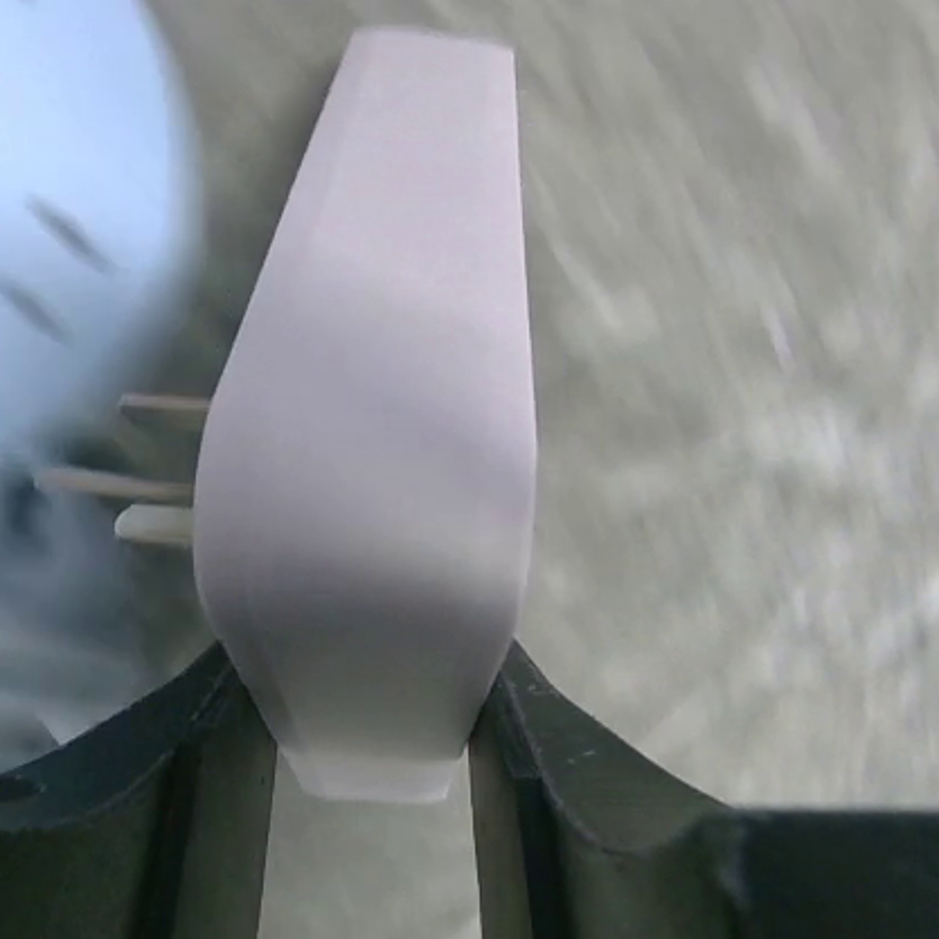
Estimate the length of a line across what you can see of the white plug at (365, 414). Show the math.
Real size ≈ 3.1 cm
Opposite edges: (212, 404), (534, 426)
Apparent size = √((534 - 212)² + (426 - 404)²) = 323 px
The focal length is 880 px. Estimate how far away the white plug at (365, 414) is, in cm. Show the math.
Distance from the camera = focal length · real size / apparent size = 880 · 3.1 / 323 = 8.4 cm
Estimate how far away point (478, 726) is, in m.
0.119
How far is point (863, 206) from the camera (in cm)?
24.2
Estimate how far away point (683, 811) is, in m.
0.069
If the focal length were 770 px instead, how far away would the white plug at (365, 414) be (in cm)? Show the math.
Distance from the camera = focal length · real size / apparent size = 770 · 3.1 / 323 = 7.4 cm
